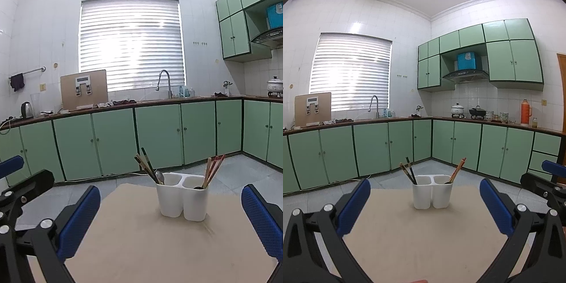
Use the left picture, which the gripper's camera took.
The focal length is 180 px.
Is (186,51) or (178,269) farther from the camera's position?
(186,51)

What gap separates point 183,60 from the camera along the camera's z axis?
2226 mm

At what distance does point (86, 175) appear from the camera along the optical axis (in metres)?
1.837

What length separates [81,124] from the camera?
170.0 cm

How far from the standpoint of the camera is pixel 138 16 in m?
1.986

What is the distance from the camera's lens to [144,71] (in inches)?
86.27

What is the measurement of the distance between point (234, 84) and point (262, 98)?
3.209 ft

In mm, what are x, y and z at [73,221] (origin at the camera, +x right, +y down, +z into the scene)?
(-40, 44, 86)

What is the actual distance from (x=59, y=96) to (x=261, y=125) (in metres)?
2.506

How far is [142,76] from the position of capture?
7.228ft

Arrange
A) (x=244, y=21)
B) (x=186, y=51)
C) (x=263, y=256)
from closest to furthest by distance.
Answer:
1. (x=263, y=256)
2. (x=244, y=21)
3. (x=186, y=51)

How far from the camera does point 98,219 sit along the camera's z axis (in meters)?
0.525

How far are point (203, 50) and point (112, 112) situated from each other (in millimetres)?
1654

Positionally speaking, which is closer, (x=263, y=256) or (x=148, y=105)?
(x=263, y=256)

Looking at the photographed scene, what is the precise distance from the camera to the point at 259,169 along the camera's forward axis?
161.7cm

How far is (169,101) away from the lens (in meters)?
1.760

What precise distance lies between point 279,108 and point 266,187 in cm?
80.4

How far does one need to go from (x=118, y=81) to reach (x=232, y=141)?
5.448 feet

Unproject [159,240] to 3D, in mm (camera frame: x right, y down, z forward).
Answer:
(39, 261, 407)

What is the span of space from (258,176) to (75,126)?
1935 millimetres

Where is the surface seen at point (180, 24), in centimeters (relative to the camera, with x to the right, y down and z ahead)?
(49.7, -169.0, 208.4)

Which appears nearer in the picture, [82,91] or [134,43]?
[82,91]

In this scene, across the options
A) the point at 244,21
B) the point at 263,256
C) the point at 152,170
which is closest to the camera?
the point at 263,256
